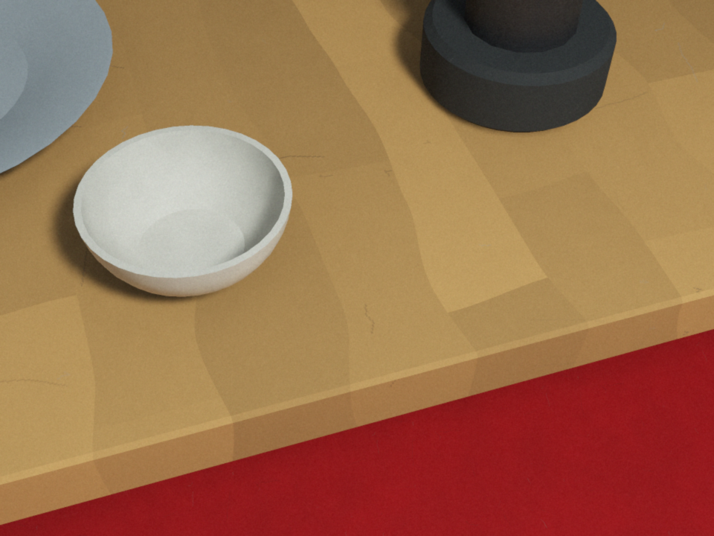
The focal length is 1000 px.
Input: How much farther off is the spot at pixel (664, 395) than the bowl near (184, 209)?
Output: Around 28.8 in deeper.
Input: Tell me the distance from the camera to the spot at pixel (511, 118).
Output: Roughly 18.4 in.
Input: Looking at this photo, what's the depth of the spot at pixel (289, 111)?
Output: 19.1 in.
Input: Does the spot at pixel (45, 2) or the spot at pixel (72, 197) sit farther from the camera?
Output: The spot at pixel (45, 2) is more distant.
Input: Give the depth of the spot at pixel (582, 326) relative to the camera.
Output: It's 15.8 in away.
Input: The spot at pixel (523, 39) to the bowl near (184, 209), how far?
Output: I get 6.8 in.
